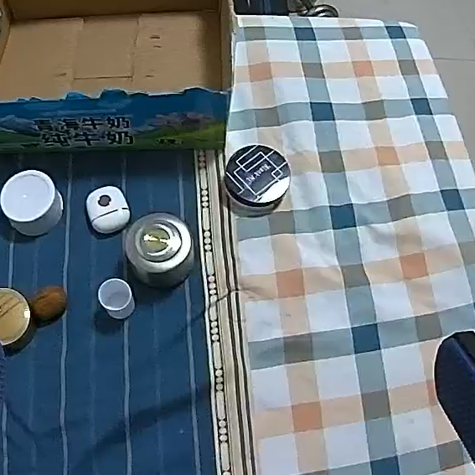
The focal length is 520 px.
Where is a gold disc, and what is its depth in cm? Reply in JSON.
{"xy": [5, 316], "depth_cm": 47.5}
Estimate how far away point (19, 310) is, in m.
0.480
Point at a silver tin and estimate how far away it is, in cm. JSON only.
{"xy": [157, 249], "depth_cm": 49.7}
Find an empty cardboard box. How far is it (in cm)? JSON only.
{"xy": [97, 46], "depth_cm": 67.6}
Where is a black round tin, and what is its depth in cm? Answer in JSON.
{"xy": [258, 178], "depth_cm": 56.0}
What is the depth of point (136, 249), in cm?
49.7
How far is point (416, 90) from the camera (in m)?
0.653
